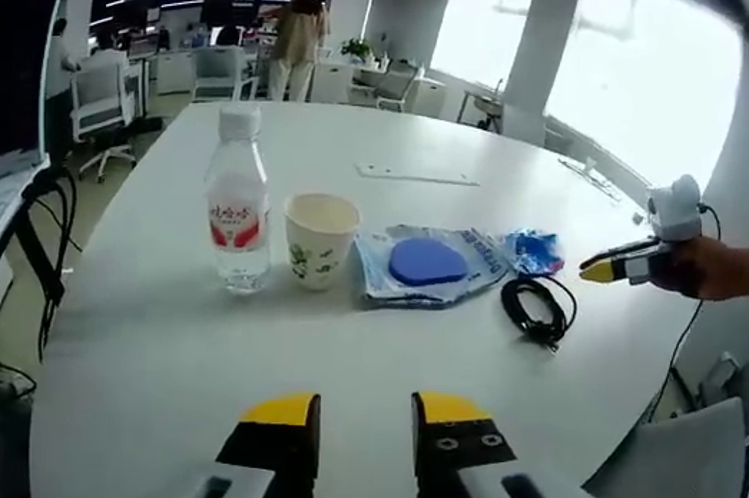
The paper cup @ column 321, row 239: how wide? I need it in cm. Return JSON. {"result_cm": 5.9}
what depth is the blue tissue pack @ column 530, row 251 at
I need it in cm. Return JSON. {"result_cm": 44.1}
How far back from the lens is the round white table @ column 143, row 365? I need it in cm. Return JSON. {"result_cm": 19.8}
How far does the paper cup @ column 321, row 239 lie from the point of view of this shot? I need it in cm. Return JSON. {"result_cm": 26.1}
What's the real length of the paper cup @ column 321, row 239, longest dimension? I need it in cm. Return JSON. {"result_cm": 10.0}
